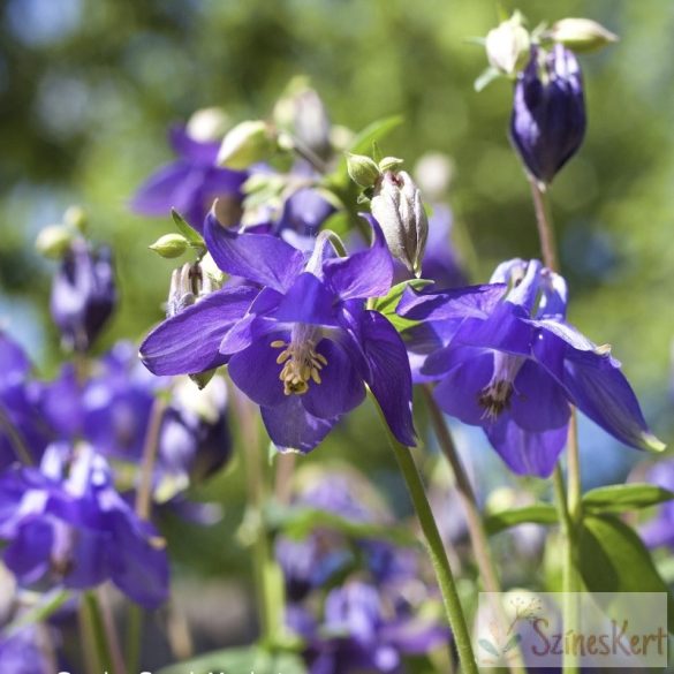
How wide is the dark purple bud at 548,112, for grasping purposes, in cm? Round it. 2cm
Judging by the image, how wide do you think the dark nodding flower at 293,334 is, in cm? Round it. 5cm
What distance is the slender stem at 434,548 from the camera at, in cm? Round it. 37cm
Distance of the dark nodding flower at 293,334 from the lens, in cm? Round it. 39cm
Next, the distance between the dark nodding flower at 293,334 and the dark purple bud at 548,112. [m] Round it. 0.10m
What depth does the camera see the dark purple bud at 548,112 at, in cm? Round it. 45cm
